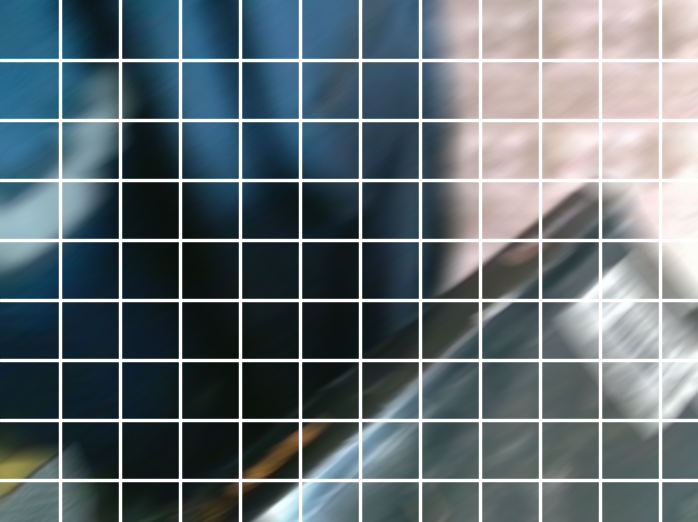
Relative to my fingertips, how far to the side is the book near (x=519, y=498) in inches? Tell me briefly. Just about 1.0 inches to the right.
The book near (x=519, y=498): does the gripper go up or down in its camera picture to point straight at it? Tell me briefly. Head down to aim at the book near (x=519, y=498).
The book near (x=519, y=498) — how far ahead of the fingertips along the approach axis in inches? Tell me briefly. 1.4 inches along the approach axis.
